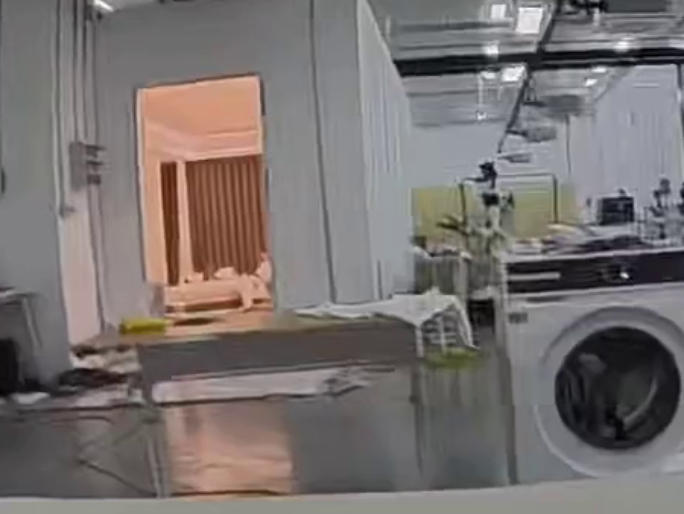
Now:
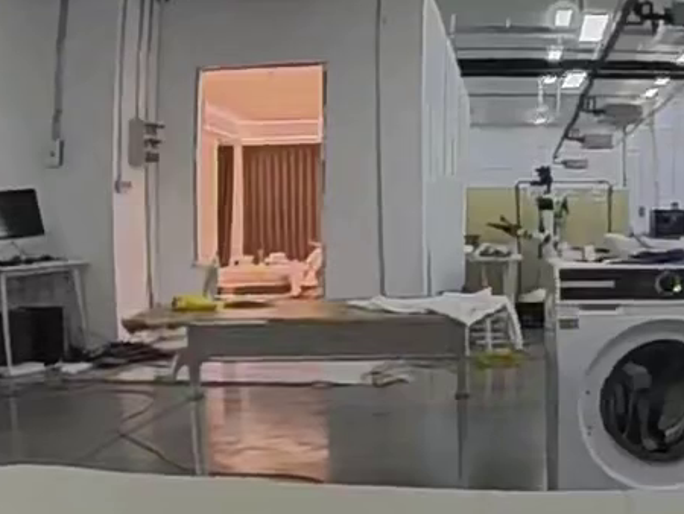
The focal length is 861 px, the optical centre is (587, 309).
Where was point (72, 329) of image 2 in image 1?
[25, 359]
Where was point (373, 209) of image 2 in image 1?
[319, 216]
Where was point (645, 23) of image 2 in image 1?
[580, 12]
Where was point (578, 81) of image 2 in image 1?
[517, 74]
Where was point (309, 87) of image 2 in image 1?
[247, 98]
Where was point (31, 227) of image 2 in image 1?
out of view
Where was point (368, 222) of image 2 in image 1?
[315, 230]
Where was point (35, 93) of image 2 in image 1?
out of view
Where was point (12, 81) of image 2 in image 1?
out of view
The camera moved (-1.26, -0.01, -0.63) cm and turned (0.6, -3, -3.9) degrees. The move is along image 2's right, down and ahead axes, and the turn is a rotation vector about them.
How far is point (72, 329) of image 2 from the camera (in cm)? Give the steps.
In image 1: (25, 359)
Lens distortion: too large to triangulate
Depth ~ 603.9 cm
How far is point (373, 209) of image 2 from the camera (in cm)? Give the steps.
In image 1: (319, 216)
Lens distortion: too large to triangulate
Depth ~ 708.4 cm
